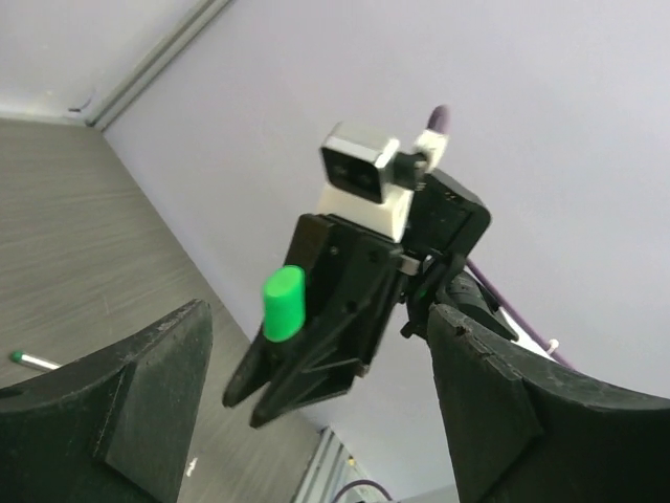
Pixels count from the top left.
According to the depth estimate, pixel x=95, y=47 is 27 in from the camera.
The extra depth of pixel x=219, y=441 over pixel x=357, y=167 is 14 in.
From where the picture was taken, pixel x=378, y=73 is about 29 in away.
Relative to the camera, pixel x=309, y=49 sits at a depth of 29 in.
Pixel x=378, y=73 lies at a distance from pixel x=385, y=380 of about 21 in.
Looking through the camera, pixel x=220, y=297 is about 33 in away.
